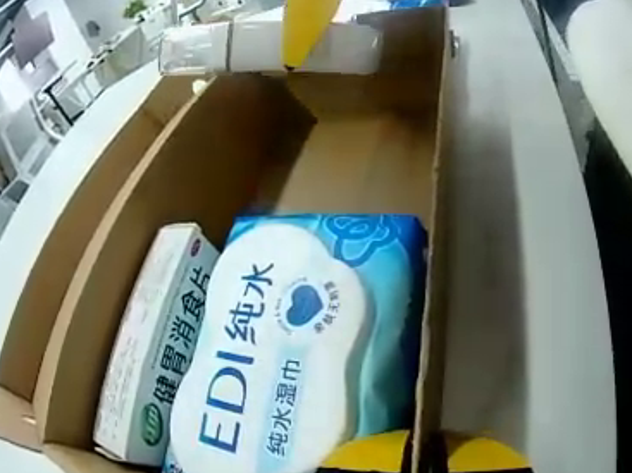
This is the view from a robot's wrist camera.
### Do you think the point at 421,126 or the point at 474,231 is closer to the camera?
the point at 474,231

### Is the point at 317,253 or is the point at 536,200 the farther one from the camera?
the point at 536,200

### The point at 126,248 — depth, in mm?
approx. 173 millimetres

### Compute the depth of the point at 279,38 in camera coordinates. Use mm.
approx. 170 millimetres

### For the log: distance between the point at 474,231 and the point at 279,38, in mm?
approx. 153 millimetres

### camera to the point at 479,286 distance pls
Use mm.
approx. 175 millimetres

